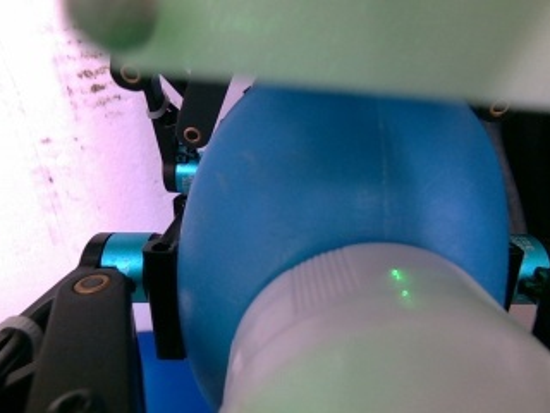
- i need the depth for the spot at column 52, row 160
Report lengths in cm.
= 30.4
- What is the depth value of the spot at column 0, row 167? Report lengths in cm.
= 30.4
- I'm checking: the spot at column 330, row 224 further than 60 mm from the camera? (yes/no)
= yes
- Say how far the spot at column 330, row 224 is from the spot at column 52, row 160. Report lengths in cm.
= 30.2
